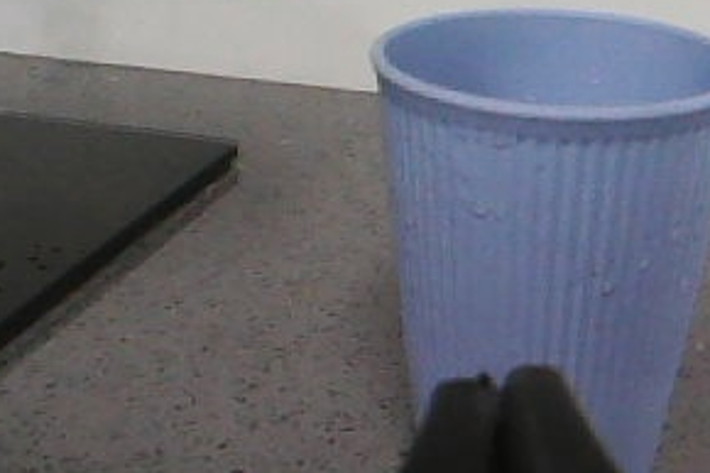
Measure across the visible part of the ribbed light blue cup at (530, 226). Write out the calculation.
True size ~ 6.9 cm
Opposite edges: (392, 195), (702, 266)
Size in the image = sqrt((702 - 392)**2 + (266 - 195)**2) = 318 px
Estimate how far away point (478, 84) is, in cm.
29.7
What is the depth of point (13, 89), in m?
0.566
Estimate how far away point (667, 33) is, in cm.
29.0
